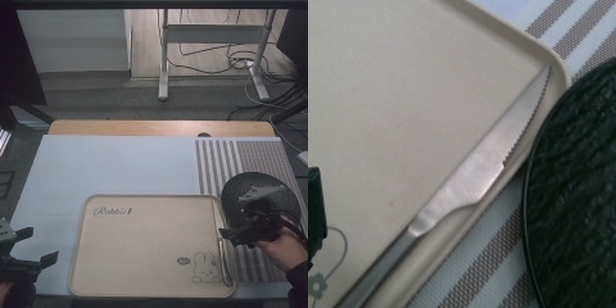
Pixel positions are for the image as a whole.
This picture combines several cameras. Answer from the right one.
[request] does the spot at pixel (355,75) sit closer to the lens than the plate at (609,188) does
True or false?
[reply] false
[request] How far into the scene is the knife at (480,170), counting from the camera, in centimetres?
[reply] 17.1 centimetres
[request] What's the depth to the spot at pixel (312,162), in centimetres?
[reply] 18.0 centimetres
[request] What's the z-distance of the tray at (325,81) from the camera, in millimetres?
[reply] 199 millimetres
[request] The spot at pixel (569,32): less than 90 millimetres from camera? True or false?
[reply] false
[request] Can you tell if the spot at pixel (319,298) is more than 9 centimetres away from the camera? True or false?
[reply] true
